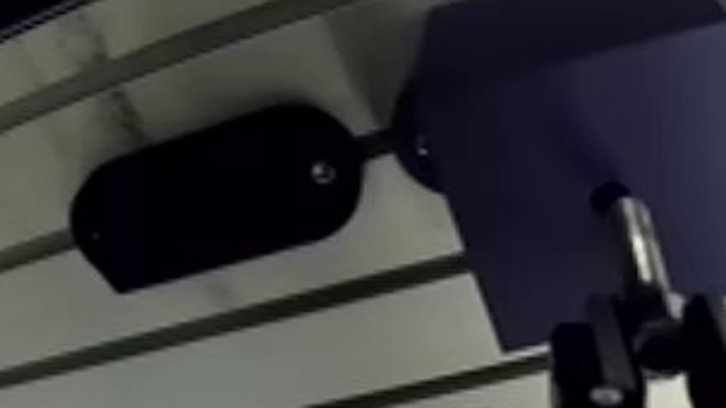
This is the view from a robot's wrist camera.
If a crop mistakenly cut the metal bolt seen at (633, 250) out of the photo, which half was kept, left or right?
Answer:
Left.
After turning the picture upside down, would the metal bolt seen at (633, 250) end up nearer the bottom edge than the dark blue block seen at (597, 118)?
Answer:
No.
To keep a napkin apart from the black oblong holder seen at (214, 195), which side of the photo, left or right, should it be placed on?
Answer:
Right.
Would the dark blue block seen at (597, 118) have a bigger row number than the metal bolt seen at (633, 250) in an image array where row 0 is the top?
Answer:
No.
